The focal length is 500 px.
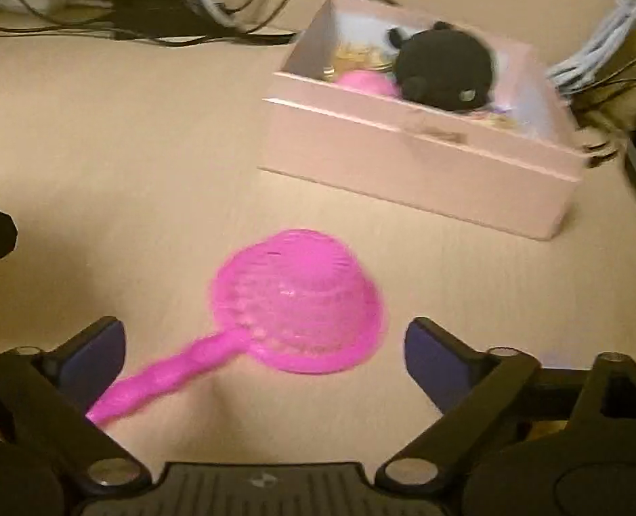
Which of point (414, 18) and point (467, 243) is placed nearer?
point (467, 243)

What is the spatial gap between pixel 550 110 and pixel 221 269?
276mm

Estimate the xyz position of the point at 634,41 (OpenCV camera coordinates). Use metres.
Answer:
(0.338, -0.211, 0.410)

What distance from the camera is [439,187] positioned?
1.027ft

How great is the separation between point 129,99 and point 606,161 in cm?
44.3

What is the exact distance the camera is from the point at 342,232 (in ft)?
0.986

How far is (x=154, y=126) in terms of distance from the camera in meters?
0.344

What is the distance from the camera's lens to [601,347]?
10.60 inches

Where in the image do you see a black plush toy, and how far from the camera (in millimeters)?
(447, 69), 373 millimeters

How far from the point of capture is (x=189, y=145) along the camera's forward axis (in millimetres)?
334

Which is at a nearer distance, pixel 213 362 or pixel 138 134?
pixel 213 362

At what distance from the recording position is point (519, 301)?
28.6 centimetres

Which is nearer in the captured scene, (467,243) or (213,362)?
(213,362)

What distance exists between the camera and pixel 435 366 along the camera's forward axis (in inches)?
4.63

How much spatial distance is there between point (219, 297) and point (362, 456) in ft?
0.348

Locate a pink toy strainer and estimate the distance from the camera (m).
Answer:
(298, 310), 0.242 m

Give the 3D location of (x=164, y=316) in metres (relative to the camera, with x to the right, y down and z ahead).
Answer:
(-0.074, 0.030, 0.237)

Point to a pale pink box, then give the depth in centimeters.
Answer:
(420, 147), 29.7 centimeters

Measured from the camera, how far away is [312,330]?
239 millimetres

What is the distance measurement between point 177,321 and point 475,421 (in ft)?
0.619
